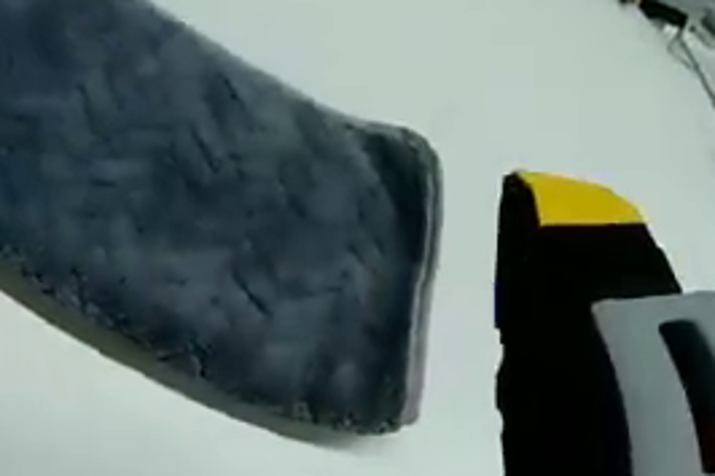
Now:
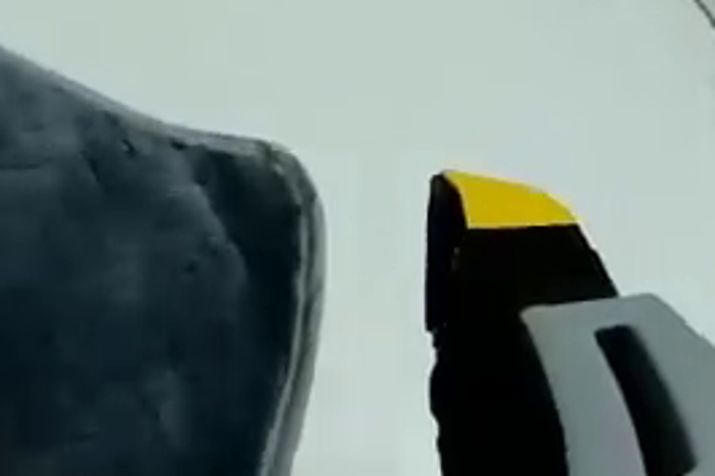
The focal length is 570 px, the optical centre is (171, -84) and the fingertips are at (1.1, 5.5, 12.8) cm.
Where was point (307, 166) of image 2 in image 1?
[431, 143]
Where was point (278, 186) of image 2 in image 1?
[413, 155]
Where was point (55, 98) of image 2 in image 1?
[274, 90]
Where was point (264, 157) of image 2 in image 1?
[404, 137]
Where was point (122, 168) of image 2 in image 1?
[319, 137]
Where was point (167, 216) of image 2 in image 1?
[346, 168]
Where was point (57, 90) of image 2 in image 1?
[274, 85]
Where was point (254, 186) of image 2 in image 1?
[398, 155]
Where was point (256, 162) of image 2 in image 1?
[399, 140]
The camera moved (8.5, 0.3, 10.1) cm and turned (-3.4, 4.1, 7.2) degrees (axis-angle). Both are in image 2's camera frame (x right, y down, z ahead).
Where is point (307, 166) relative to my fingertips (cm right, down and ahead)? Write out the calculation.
In image 1: (431, 143)
Lens distortion: too large to triangulate
Depth by eye ≈ 20.8 cm
Right of the camera ≈ 5.5 cm
Down from the camera ≈ 10.0 cm
Offset = (right, down, depth) − fingertips = (5.5, 10.0, 20.8) − (1.1, 5.5, 12.8) = (4.4, 4.5, 8.0) cm
Is that point where the fingertips would close? no
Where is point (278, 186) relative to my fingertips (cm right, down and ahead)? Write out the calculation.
In image 1: (413, 155)
Lens distortion: too large to triangulate
Depth by eye ≈ 17.2 cm
Right of the camera ≈ 3.5 cm
Down from the camera ≈ 9.0 cm
Offset = (right, down, depth) − fingertips = (3.5, 9.0, 17.2) − (1.1, 5.5, 12.8) = (2.4, 3.5, 4.4) cm
Is that point where the fingertips would close? no
